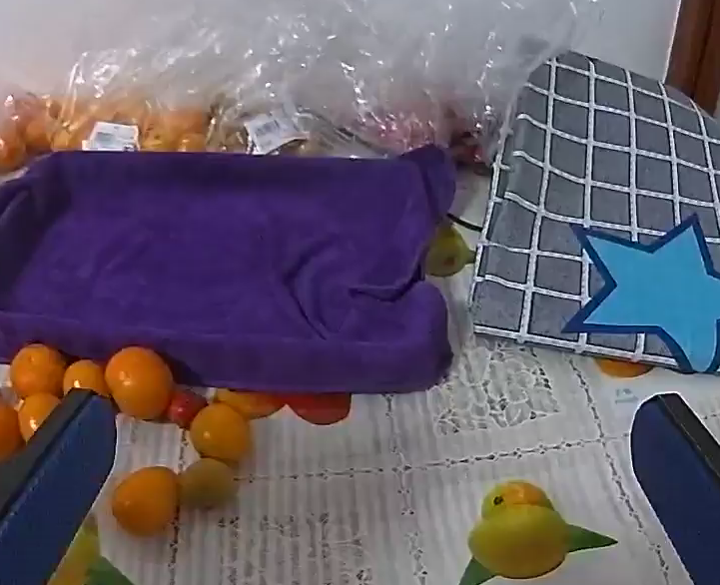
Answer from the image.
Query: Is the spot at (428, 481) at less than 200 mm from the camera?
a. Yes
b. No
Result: b.
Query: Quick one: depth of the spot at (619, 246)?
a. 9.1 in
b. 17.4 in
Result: b.
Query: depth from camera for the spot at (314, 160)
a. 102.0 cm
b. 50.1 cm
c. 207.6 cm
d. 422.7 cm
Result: b.
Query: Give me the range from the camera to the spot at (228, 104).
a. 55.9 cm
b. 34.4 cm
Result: a.
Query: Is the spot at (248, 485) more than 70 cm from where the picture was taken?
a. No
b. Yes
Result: a.
